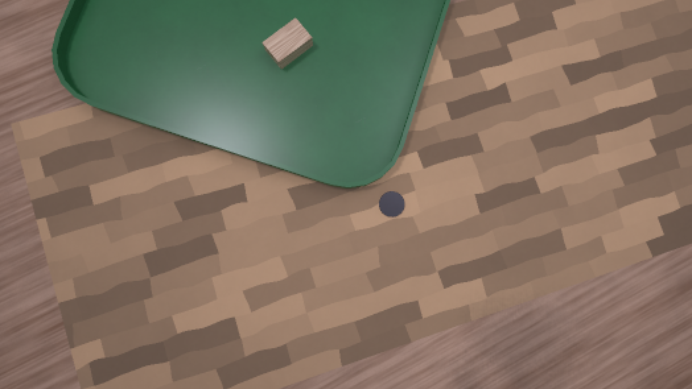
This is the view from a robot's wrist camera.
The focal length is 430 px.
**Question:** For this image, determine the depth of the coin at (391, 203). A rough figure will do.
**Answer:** 38 cm

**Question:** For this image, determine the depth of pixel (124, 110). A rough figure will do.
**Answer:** 38 cm

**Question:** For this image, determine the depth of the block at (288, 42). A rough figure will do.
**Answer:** 37 cm

